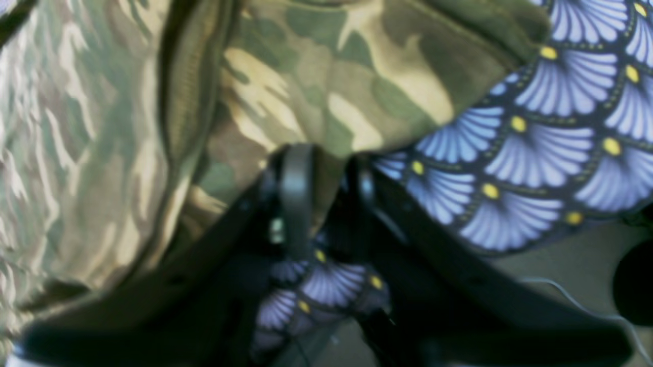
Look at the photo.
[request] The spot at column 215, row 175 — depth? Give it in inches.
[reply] Roughly 4.9in
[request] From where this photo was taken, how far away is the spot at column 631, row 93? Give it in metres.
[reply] Roughly 0.092m
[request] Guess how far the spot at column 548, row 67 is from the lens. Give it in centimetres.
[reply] Roughly 10.1cm
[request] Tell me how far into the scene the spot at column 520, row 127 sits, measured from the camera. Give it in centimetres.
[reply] Roughly 10.4cm
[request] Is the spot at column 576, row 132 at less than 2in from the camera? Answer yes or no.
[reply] No
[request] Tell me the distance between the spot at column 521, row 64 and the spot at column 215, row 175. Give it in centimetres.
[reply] Roughly 12.8cm
